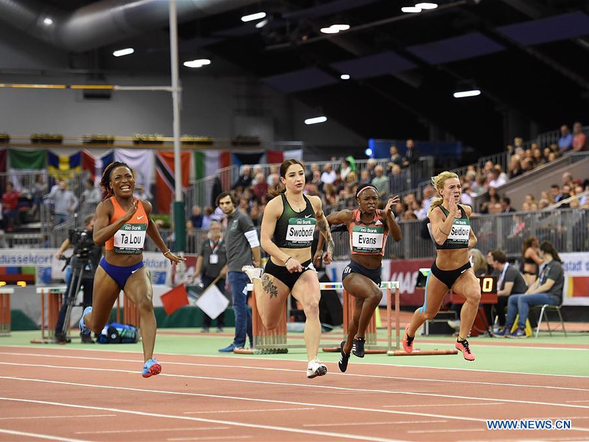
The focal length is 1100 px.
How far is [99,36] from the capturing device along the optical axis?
4459cm

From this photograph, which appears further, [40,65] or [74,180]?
[40,65]

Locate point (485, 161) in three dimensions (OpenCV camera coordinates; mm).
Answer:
(6937, -2148, 40004)

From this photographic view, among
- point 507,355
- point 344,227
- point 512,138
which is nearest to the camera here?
point 344,227

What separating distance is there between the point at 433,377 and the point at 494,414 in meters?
3.76

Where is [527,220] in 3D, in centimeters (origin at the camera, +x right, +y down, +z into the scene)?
(547, -2, 2575)

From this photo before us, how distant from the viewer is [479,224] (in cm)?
2675

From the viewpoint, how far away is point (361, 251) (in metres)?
13.0

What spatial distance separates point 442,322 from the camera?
21955mm

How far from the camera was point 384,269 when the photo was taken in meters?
28.7

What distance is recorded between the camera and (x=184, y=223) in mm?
29514

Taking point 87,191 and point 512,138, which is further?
point 512,138

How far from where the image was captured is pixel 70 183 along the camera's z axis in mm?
35433

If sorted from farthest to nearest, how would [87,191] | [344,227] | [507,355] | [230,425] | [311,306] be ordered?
[87,191] > [507,355] > [344,227] > [311,306] > [230,425]

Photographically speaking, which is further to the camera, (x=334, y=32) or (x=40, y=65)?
(x=40, y=65)

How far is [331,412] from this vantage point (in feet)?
29.4

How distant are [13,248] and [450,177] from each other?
62.5 ft

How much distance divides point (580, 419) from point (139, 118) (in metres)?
43.1

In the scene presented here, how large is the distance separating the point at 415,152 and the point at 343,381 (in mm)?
25887

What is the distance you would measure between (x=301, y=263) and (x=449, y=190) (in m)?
2.33

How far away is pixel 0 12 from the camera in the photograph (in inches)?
1760

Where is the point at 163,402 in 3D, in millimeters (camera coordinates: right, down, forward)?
(-1195, 1649, 10007)

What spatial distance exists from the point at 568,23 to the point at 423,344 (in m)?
20.4
